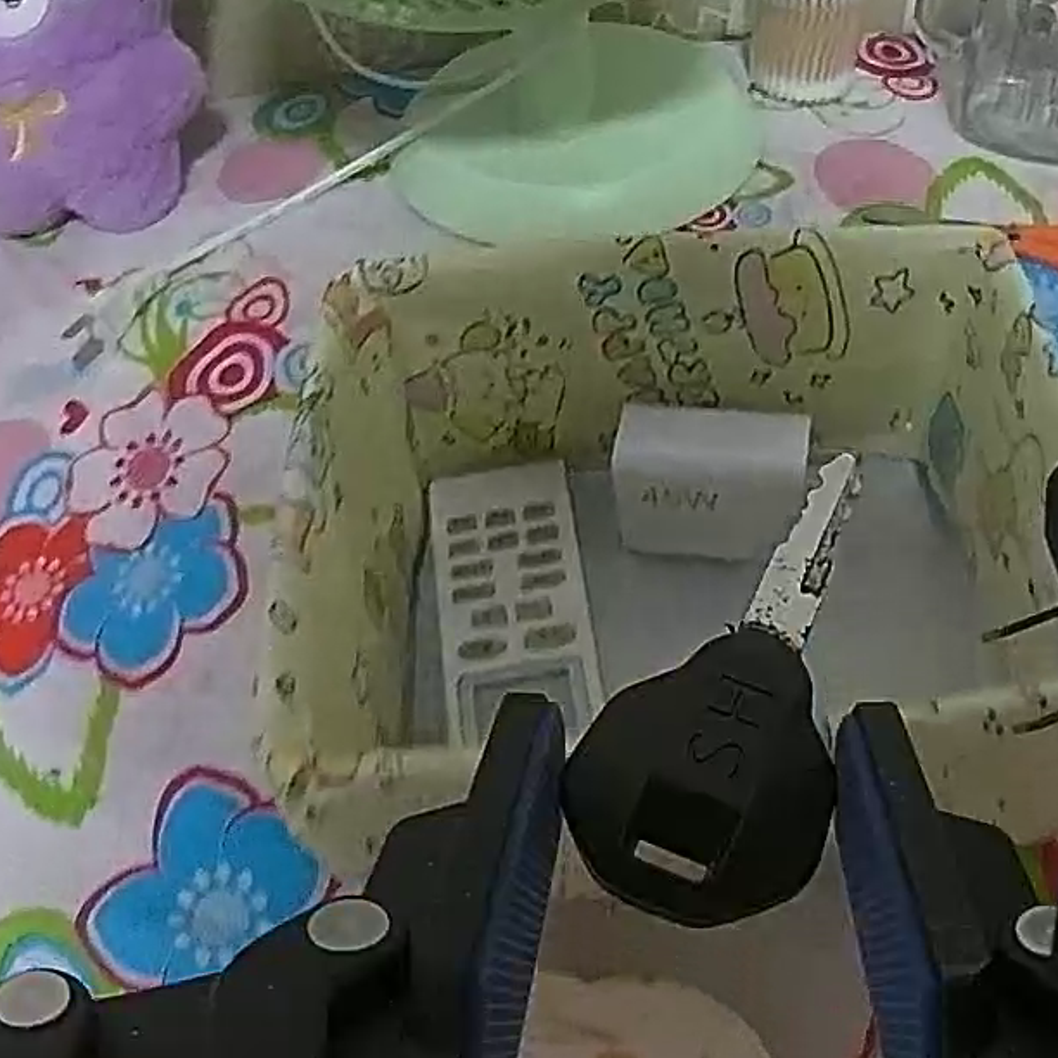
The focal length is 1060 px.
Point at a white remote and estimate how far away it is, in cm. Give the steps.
Location: (509, 593)
Edge pixels: (431, 619), (586, 591)
Size in the image = √((586 - 431)² + (619 - 591)²) = 158 px
True size ≈ 4.5 cm
Distance from the camera = focal length · true size / size in the image = 1060 · 4.5 / 158 = 30.2 cm
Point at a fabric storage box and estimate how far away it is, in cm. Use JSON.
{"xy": [678, 325], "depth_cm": 30.9}
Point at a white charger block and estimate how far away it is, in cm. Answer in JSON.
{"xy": [704, 481], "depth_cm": 30.0}
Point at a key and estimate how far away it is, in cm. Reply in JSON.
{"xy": [699, 775], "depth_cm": 11.3}
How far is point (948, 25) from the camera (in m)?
0.47
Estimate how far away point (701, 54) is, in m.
0.50
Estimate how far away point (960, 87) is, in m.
0.48
